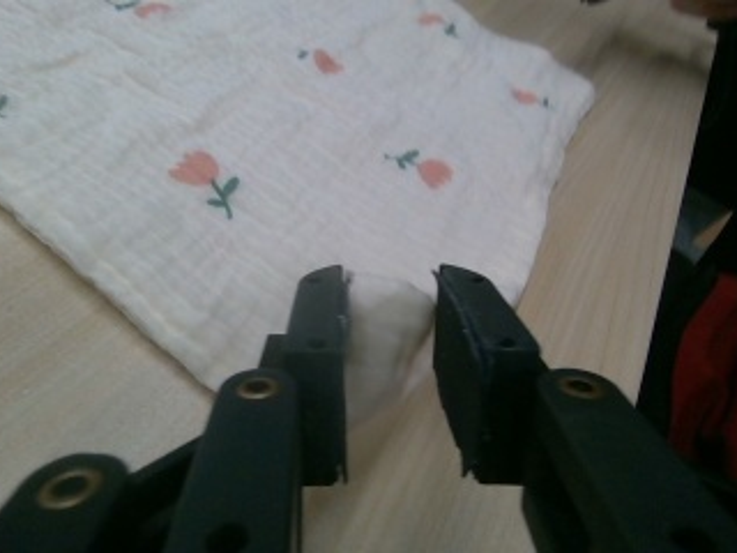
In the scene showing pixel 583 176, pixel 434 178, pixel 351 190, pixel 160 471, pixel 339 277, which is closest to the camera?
pixel 160 471

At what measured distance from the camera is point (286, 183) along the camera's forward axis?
18.6 centimetres

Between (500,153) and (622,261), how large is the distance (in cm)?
7.3

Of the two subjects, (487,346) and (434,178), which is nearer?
(487,346)

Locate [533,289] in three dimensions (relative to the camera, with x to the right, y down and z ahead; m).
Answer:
(0.062, 0.005, 0.193)

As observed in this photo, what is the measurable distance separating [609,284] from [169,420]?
0.17 metres

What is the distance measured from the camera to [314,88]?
22.5 centimetres

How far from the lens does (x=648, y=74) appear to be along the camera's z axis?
13.87 inches

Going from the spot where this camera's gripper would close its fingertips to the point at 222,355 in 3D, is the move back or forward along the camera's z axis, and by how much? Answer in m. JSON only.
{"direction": "forward", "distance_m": 0.025}

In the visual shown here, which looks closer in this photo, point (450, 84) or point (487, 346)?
point (487, 346)

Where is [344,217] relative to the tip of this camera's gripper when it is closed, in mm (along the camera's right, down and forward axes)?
(-13, -29, 71)

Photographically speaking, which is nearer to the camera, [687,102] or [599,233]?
[599,233]

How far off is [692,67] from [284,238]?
1.225ft

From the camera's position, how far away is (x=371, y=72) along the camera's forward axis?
24.5 centimetres

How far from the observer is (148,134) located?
0.18 metres

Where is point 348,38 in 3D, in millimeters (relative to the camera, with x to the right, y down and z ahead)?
(-11, -125, 262)

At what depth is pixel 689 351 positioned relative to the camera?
10.31 inches

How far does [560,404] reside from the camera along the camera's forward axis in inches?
2.64

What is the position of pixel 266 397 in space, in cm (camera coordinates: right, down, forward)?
(-1.4, 1.6, 6.7)

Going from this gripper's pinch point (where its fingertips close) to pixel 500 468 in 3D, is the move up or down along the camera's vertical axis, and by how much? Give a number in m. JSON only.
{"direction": "down", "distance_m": 0.023}

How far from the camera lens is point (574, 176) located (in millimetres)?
248

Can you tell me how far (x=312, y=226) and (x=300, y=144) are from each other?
0.04 meters

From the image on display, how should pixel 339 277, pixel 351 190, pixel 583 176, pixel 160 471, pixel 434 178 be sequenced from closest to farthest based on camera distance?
pixel 160 471 → pixel 339 277 → pixel 351 190 → pixel 434 178 → pixel 583 176

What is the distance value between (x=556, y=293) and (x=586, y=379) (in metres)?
0.13

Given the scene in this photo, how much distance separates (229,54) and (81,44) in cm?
6.1

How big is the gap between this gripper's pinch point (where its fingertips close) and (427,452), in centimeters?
5.1

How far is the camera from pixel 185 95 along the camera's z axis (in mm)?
199
